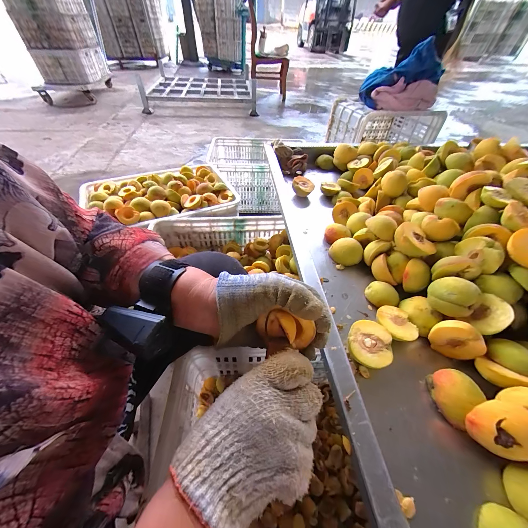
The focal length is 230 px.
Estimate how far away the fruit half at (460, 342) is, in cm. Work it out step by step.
Edge pixels: (428, 340), (484, 340)
True span ~ 8.1 cm
Apparent span = 484 - 428 = 56 px
Depth = focal length * true span / apparent span = 230 * 8.1 / 56 = 33.3 cm
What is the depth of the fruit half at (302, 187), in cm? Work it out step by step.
Edge pixels: (292, 186), (314, 186)
True span ~ 6.3 cm
Apparent span = 314 - 292 = 22 px
Depth = focal length * true span / apparent span = 230 * 6.3 / 22 = 65.9 cm
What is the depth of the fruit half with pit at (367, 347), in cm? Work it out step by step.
Edge pixels: (370, 320), (370, 368)
True span ~ 6.9 cm
Apparent span = 368 - 320 = 48 px
Depth = focal length * true span / apparent span = 230 * 6.9 / 48 = 33.1 cm
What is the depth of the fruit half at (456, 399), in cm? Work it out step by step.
Edge pixels: (426, 378), (464, 420)
True span ~ 7.2 cm
Apparent span = sqrt((464 - 426)**2 + (420 - 378)**2) = 57 px
Depth = focal length * true span / apparent span = 230 * 7.2 / 57 = 29.1 cm
